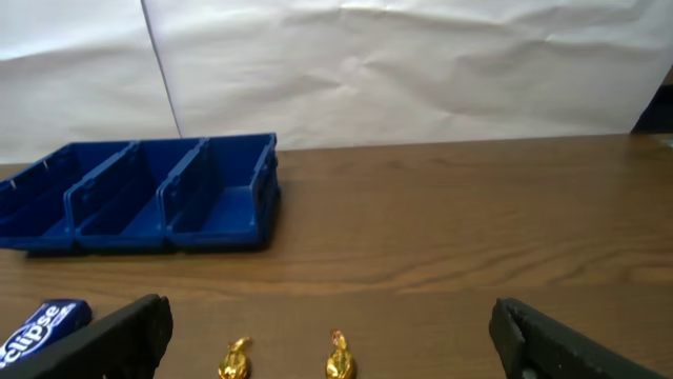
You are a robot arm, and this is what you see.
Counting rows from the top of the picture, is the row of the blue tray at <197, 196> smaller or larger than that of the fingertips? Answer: Smaller
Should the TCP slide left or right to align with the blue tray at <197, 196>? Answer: Left
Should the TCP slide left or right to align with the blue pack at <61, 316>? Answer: Left
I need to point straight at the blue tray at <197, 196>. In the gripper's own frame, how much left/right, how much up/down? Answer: Left: 17.4 centimeters and down: 12.9 centimeters
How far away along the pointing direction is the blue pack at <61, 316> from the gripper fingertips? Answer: 12.5 centimeters
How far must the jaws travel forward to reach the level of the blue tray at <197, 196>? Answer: 29.2 centimeters
